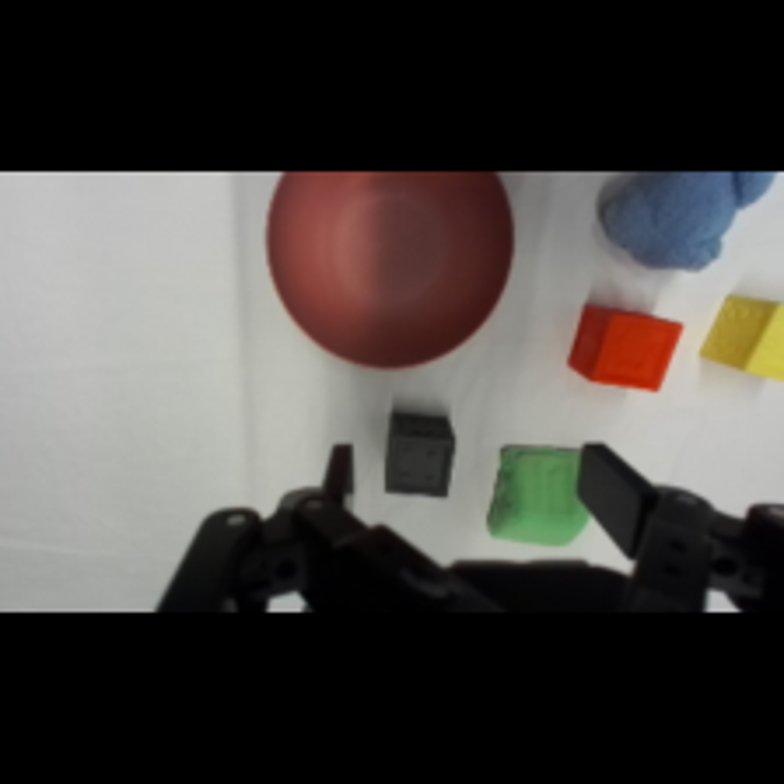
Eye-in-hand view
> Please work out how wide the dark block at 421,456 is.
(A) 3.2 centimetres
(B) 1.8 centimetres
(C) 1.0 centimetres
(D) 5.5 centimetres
(D)
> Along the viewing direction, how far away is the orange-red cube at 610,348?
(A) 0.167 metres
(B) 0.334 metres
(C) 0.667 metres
(B)
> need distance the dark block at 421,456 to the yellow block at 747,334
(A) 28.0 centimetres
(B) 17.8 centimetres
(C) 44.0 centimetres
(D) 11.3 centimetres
(A)
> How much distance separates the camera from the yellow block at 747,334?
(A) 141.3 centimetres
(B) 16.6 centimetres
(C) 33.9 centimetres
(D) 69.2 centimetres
(C)
